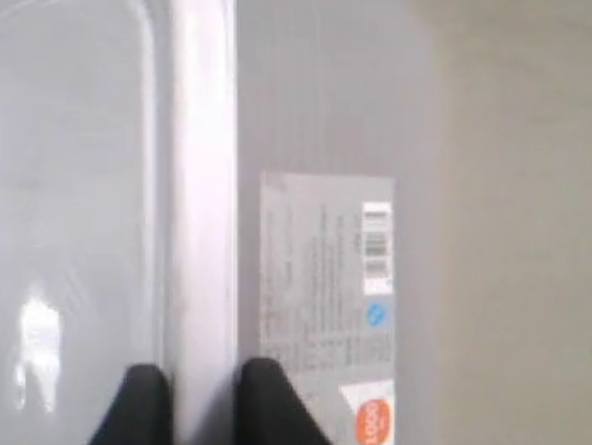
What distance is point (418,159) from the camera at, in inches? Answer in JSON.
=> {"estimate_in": 6.6}
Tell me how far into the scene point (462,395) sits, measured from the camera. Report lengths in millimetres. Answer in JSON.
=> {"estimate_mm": 164}
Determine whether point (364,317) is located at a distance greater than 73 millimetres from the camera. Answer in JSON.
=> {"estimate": true}
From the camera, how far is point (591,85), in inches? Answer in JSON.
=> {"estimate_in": 5.7}
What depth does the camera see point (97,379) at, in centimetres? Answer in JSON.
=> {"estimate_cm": 14.5}
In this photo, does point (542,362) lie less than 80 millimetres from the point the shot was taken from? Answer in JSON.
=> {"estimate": false}
